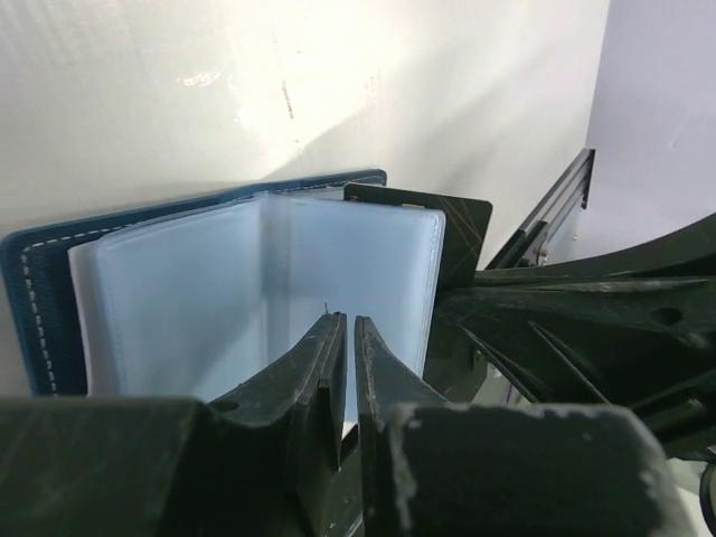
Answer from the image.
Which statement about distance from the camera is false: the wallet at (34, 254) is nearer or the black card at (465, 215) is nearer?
the black card is nearer
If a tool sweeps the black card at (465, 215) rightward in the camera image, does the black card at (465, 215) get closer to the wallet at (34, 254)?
no
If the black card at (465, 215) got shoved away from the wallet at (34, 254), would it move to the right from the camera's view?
yes
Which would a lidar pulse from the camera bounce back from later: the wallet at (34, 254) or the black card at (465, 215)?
the black card
